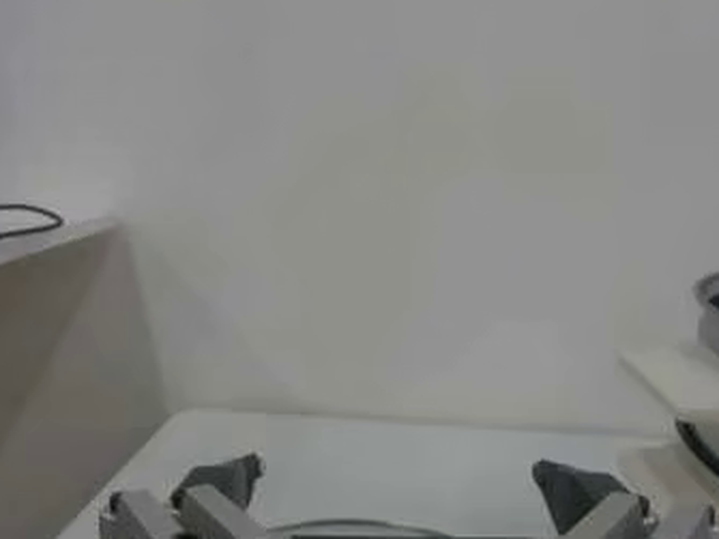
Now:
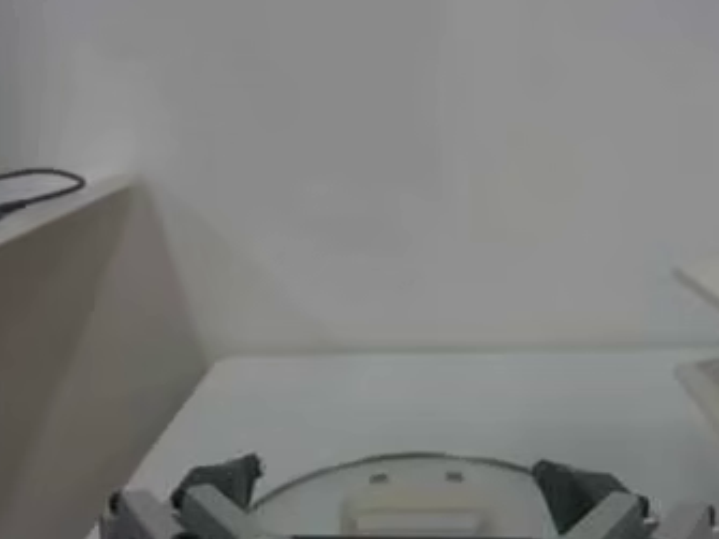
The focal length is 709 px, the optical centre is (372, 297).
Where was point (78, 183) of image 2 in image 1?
[56, 222]
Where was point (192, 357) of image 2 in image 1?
[153, 407]
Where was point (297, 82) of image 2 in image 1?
[283, 146]
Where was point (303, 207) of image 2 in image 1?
[278, 266]
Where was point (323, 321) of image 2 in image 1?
[287, 380]
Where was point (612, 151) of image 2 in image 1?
[582, 239]
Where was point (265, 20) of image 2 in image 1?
[258, 85]
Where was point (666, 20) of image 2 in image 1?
[639, 121]
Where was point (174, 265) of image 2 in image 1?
[145, 311]
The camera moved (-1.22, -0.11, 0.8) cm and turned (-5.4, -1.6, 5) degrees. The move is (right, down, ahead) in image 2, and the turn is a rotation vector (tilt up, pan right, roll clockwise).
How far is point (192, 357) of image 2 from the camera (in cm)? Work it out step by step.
Same point in image 1: (153, 407)
Lens distortion: small
With the camera's turn undone = (153, 407) rotated by (5.4, 1.6, -5) degrees = (184, 356)
Shift in x = 184 - 192 = -8 px, too small to triangulate
Estimated depth ≈ 77.5 cm
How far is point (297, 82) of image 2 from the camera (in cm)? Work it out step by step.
Same point in image 1: (283, 146)
Lens distortion: small
With the camera's turn undone = (283, 146) rotated by (5.4, 1.6, -5) degrees = (285, 83)
Shift in x = 285 - 297 = -12 px
Pixels from centre = 285 - 372 = -87 px
Depth = (focal length * move right - pixels from centre * move ahead) / shift = (709 * (-1.22) - (-87) * 0.8) / (-12) = (-864.98 - (-69.6)) / (-12) = -795.38 / (-12) = 66.3 cm
